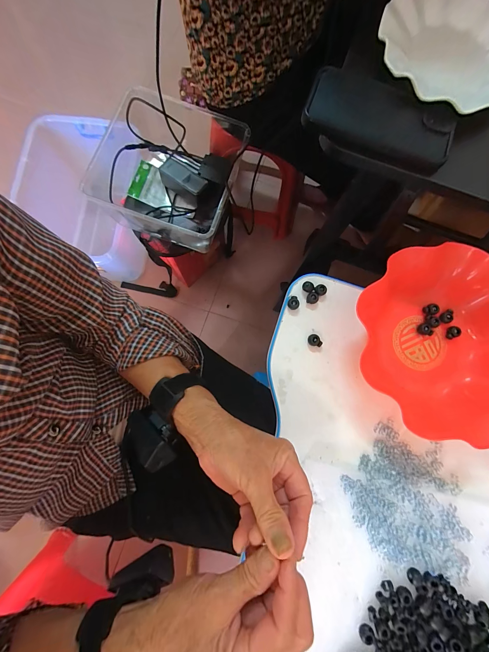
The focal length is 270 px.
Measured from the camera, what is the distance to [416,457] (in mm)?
336

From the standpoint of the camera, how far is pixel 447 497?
32.6 cm

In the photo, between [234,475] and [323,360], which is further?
[323,360]

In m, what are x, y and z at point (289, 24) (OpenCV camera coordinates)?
(0.079, -0.530, 0.471)

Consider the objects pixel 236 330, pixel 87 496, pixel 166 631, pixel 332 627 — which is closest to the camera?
pixel 166 631

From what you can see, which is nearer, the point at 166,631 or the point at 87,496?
the point at 166,631

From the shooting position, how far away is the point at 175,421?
0.935ft

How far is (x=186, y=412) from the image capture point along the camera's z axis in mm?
277

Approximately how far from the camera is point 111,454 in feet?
1.18

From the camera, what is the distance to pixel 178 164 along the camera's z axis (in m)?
0.70

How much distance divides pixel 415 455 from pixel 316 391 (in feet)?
0.47

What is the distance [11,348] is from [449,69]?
1.771 feet

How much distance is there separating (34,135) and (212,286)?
0.71m

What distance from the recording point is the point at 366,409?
349mm

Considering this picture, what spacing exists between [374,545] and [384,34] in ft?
1.91

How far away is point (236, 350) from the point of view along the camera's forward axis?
988mm

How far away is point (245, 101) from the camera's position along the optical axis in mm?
560

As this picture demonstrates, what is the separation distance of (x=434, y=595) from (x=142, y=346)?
0.43 meters

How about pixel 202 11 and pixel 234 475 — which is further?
pixel 202 11

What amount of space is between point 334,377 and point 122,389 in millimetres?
288

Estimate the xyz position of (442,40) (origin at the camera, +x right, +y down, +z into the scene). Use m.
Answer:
(0.241, -0.348, 0.327)

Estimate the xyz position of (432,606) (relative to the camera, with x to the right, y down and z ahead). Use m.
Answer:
(0.207, 0.310, 0.296)

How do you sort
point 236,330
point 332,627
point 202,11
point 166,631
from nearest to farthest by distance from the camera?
point 166,631
point 332,627
point 202,11
point 236,330
